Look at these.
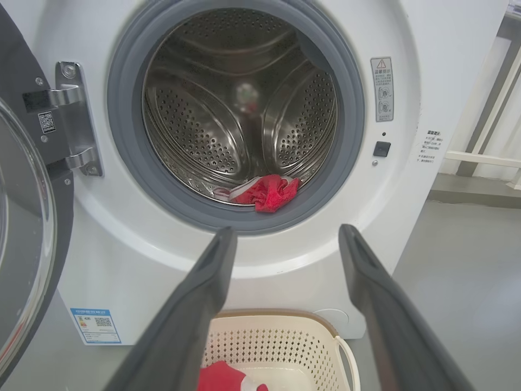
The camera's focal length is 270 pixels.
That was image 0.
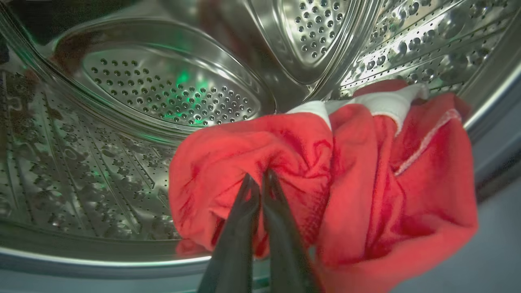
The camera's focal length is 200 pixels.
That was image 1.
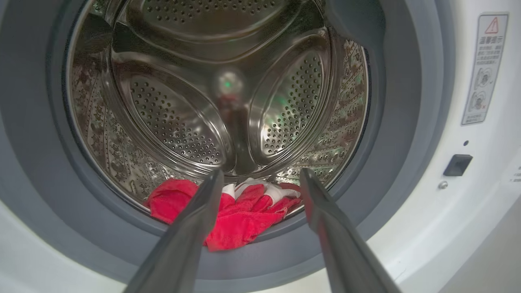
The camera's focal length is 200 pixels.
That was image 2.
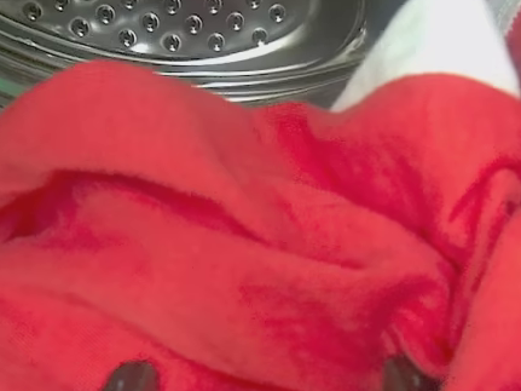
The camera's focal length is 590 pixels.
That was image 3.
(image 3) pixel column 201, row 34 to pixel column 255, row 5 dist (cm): 3.6
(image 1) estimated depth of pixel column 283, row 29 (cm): 29.4
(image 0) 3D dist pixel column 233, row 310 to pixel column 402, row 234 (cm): 33.8
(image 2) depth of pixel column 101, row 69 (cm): 37.7
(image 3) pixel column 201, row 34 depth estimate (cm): 37.7
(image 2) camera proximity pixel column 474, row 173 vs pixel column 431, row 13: pixel column 431, row 13
